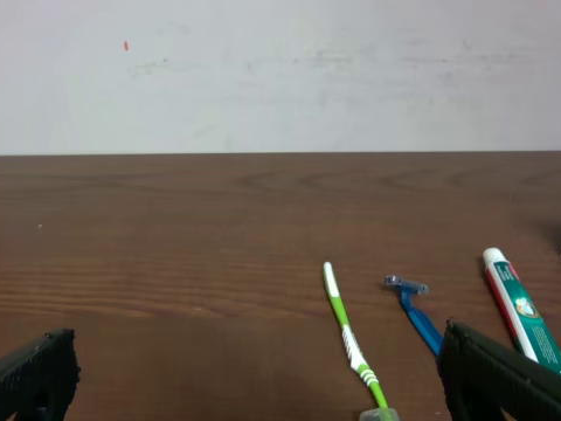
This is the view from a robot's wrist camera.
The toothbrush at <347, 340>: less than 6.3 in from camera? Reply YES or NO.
NO.
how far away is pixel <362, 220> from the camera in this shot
Looks like 17.8 in.
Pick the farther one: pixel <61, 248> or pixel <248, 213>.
I'd go with pixel <248, 213>.
